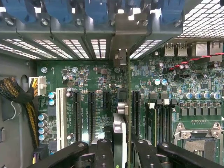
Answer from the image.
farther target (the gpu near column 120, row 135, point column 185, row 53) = point column 185, row 53
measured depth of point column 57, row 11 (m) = 0.073
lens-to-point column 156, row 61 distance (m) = 0.196
